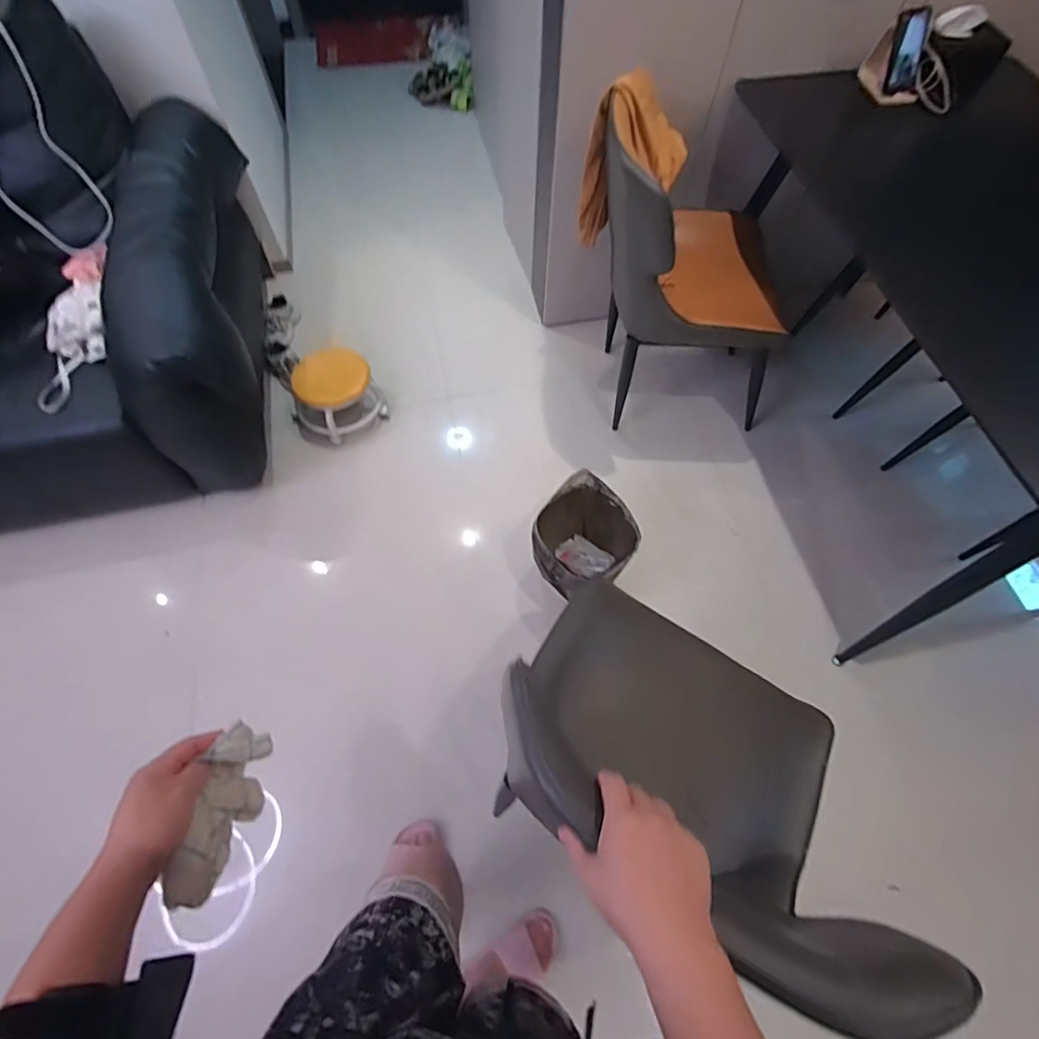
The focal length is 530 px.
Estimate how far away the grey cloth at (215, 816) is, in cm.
48.6
